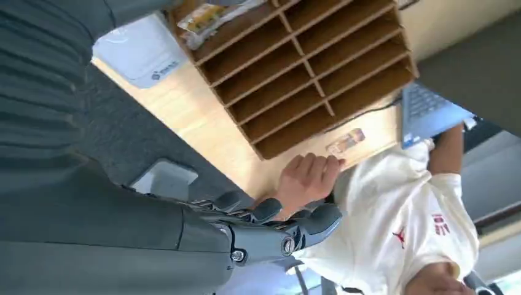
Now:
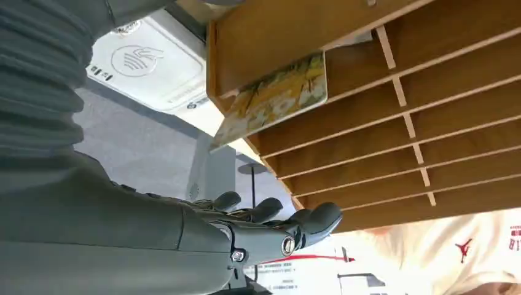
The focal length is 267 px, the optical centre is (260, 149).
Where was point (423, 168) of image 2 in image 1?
[316, 78]
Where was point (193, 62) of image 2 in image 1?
[161, 29]
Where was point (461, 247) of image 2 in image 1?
[398, 235]
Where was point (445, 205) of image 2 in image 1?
[340, 113]
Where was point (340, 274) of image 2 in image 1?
out of view
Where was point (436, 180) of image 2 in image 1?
[328, 91]
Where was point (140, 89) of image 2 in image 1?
[119, 53]
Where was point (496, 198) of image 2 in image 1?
[366, 100]
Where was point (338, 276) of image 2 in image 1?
out of view
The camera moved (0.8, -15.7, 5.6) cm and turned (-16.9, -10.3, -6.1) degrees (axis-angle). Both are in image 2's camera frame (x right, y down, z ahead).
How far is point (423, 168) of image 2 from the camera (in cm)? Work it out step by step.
In image 1: (316, 78)
Lens distortion: small
Without the rotation = (316, 78) rotated by (16.9, 10.3, 6.1) degrees = (395, -14)
Parallax in y = -14 - 168 = -182 px
Pixels from centre = -14 - 149 = -163 px
Depth = (focal length × move down - pixels from centre × move ahead) / parallax = (267 × (-15.7) - (-163) × 5.6) / (-182) = (-4191.9 - (-912.8)) / (-182) = -3279.1 / (-182) = 18.0 cm
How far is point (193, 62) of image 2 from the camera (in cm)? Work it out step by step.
In image 1: (161, 29)
Lens distortion: small
Without the rotation = (161, 29) rotated by (16.9, 10.3, 6.1) degrees = (218, -84)
Parallax in y = -84 - 62 = -146 px
Pixels from centre = -84 - 149 = -233 px
Depth = (focal length × move down - pixels from centre × move ahead) / parallax = (267 × (-15.7) - (-233) × 5.6) / (-146) = (-4191.9 - (-1304.8)) / (-146) = -2887.1 / (-146) = 19.8 cm
